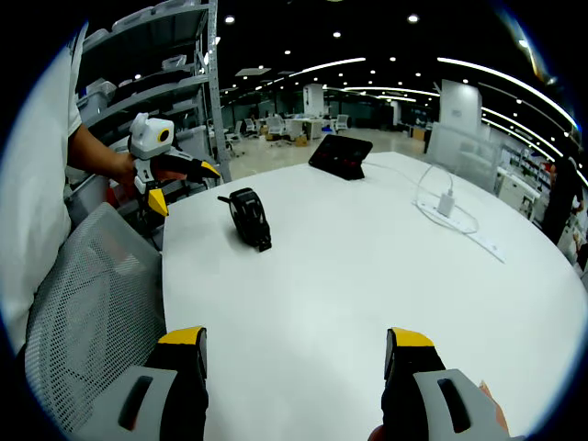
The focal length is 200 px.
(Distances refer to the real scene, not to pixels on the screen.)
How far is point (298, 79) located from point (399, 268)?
6310mm

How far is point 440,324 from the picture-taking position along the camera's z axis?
180 mm

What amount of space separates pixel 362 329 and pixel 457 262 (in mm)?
234

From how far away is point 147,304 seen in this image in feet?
0.734

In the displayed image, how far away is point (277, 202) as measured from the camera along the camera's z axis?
0.453 meters

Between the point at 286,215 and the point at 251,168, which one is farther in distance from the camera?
the point at 251,168

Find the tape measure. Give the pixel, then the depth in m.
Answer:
(248, 213), 0.303 m

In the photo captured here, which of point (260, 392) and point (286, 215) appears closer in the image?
point (260, 392)

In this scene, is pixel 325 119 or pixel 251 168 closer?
pixel 251 168

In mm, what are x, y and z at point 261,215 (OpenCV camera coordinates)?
(-59, -31, 314)

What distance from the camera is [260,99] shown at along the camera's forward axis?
475.3 centimetres

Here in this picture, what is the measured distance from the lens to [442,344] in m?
0.158

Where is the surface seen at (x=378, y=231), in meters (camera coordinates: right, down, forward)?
(0.154, -0.004, 0.344)

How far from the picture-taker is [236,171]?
2.823 m

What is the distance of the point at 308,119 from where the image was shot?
3916 millimetres

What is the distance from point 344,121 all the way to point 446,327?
17.691 ft

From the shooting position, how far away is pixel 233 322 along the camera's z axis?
211 mm

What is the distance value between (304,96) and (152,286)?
20.052ft
